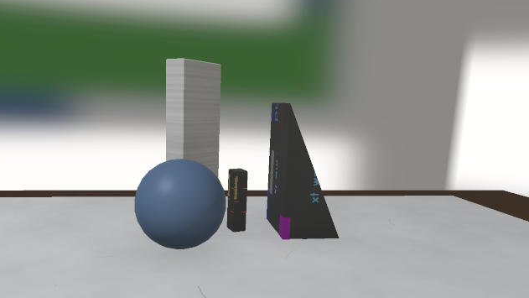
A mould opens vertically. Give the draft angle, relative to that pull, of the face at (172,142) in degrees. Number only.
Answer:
0
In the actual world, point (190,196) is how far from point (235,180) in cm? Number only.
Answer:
7.3
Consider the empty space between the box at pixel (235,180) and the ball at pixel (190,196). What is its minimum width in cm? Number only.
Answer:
2.1
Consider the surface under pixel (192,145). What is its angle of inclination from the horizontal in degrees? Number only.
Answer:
90
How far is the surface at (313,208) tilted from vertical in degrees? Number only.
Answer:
0
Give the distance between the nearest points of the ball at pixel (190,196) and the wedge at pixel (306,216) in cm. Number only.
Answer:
5.0
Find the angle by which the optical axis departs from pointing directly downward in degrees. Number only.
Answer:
84
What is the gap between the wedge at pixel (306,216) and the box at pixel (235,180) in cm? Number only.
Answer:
2.7
